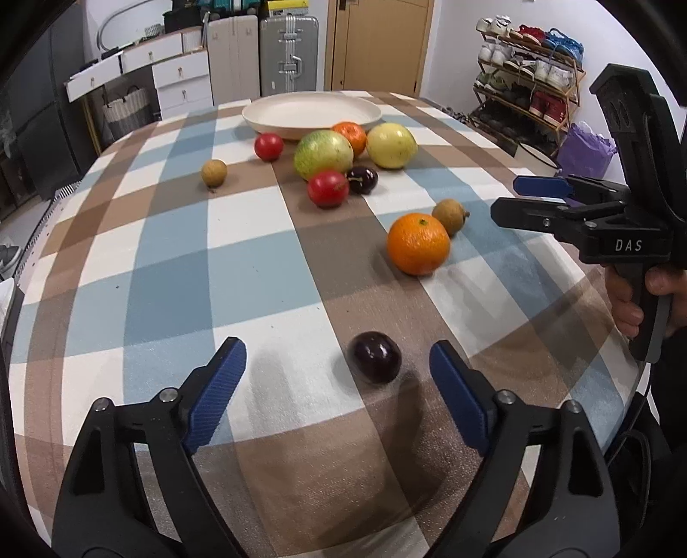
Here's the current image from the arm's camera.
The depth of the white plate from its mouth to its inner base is 2.4 centimeters.
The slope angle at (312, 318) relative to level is 0°.
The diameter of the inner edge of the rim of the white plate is 18.8 centimeters.
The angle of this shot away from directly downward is 38°.
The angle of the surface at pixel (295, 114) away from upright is 86°.
